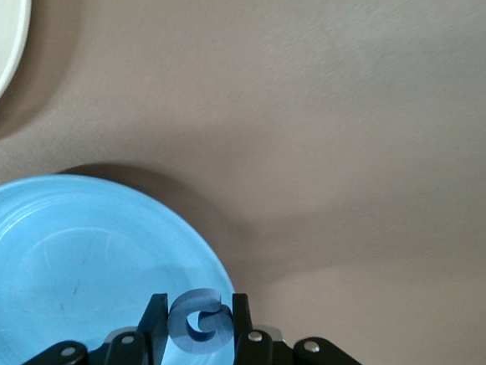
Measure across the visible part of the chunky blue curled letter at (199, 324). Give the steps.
Real span ≈ 3.0 cm
Edge pixels: (195, 290), (203, 353)
Span in pixels = √((203 - 195)² + (353 - 290)²) = 64 px
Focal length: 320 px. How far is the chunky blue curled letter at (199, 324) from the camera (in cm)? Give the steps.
Depth = focal length · real span / span in pixels = 320 · 3.0 / 64 = 15.0 cm
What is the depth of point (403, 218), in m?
0.197
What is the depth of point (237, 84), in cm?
18.3
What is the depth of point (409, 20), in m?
0.169
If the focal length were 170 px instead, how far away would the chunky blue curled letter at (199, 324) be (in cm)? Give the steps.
Depth = focal length · real span / span in pixels = 170 · 3.0 / 64 = 8.0 cm
